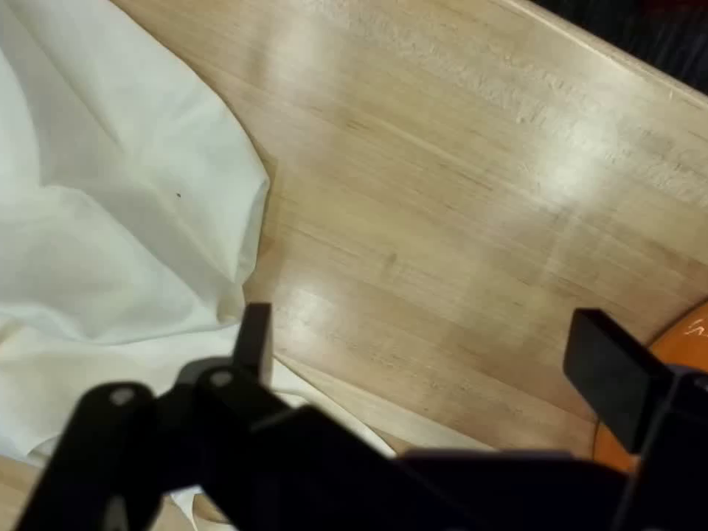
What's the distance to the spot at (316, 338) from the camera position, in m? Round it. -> 0.37
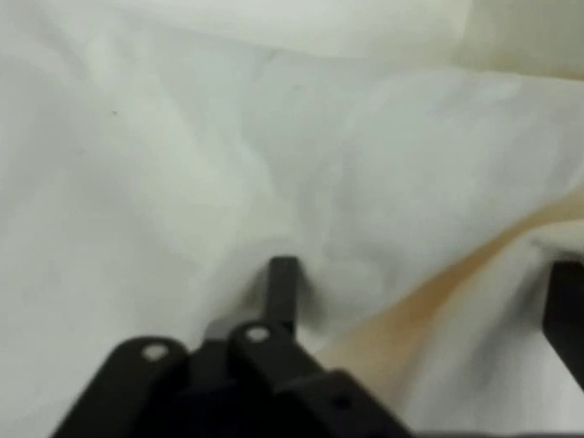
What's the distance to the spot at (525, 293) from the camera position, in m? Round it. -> 0.16
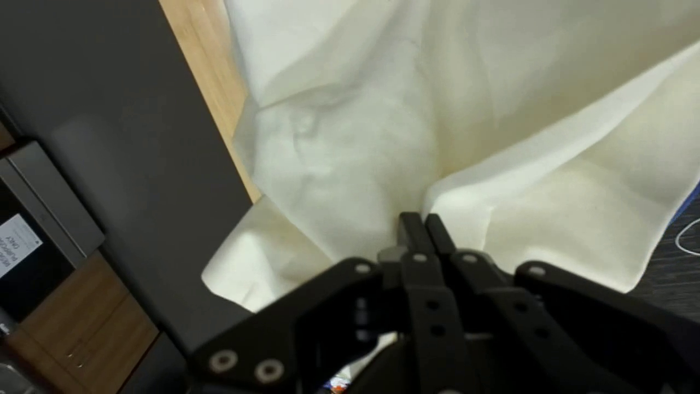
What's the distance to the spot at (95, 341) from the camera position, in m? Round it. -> 2.64
